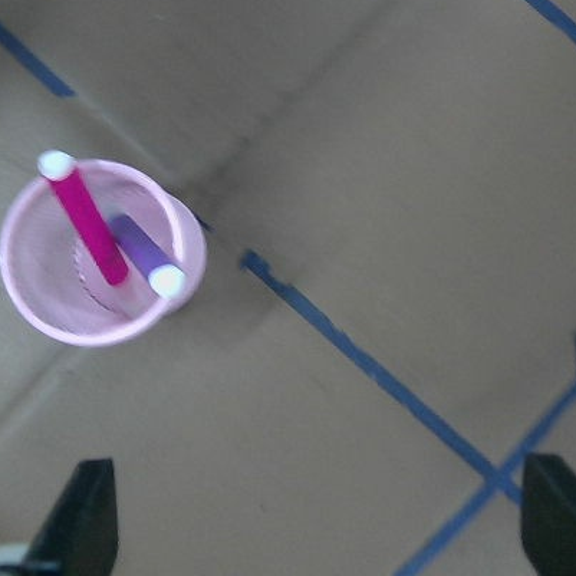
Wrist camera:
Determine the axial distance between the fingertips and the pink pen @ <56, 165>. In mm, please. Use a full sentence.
The approach-axis offset between the TCP and the pink pen @ <56, 165> is 156 millimeters.
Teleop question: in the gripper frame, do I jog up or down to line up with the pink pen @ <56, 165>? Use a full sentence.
In the end effector's frame, the vertical direction toward the pink pen @ <56, 165> is up.
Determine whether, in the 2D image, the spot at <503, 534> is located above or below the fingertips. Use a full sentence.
In the 2D image, the spot at <503, 534> is below the fingertips.
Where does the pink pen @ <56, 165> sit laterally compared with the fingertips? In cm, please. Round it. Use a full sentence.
The TCP must translate sideways to align with the pink pen @ <56, 165>, by 11 centimeters left.
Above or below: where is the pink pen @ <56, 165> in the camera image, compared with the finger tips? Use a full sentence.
The pink pen @ <56, 165> appears above the finger tips in the camera image.
